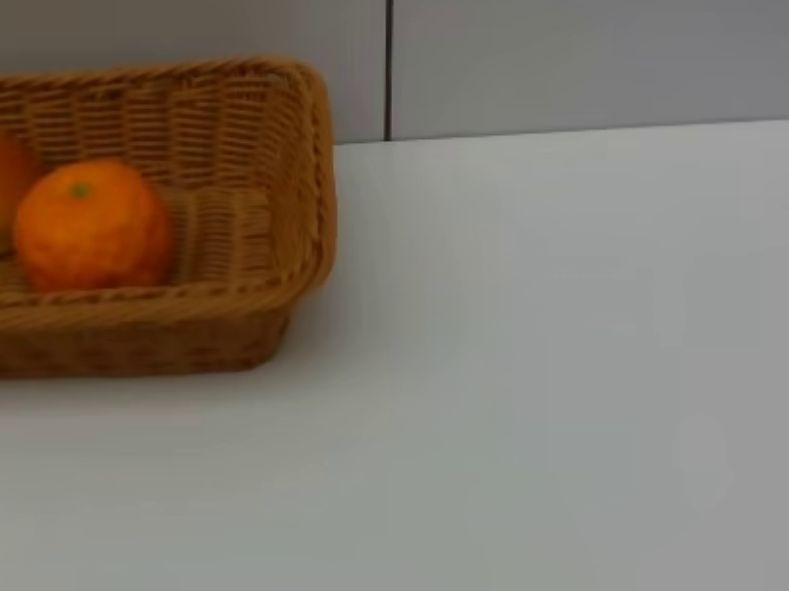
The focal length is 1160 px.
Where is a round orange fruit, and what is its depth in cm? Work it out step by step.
Pixel: (95, 227)
Endpoints: (15, 227), (170, 220)
Apparent size = √((170 - 15)² + (227 - 220)²) = 155 px
Actual size ≈ 7.3 cm
Distance from the camera = focal length × actual size / apparent size = 1160 × 7.3 / 155 = 54.6 cm
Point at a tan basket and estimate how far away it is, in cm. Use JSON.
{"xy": [233, 134], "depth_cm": 62.5}
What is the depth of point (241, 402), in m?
0.54
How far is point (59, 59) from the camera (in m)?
0.64
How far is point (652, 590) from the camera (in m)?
0.45
